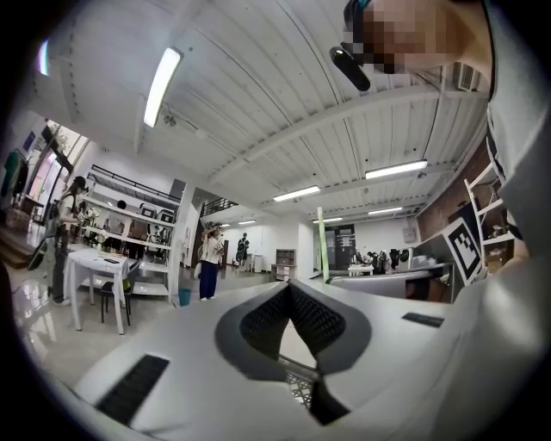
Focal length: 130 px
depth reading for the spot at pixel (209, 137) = 1.63 meters
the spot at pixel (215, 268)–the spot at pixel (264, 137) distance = 2.36 meters
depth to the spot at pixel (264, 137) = 1.75 meters
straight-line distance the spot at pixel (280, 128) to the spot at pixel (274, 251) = 3.68 meters
